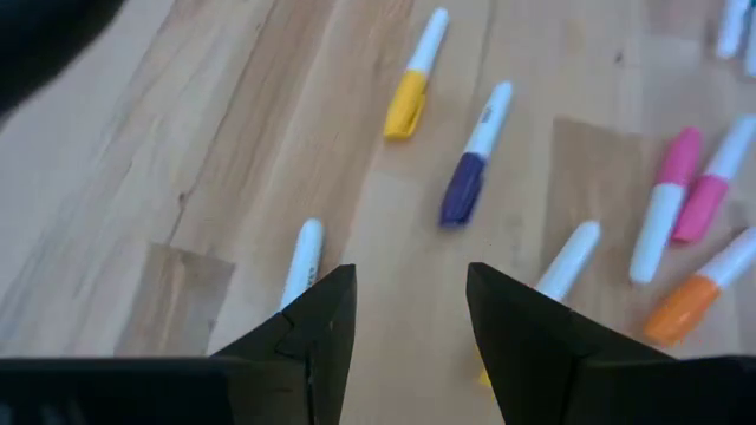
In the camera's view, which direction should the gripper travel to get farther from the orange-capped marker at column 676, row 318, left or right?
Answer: left
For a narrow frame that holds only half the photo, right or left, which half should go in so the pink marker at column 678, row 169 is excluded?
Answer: left
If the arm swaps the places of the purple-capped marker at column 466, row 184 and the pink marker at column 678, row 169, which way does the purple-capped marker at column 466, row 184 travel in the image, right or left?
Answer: right
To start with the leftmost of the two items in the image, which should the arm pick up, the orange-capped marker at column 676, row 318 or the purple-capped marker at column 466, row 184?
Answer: the purple-capped marker
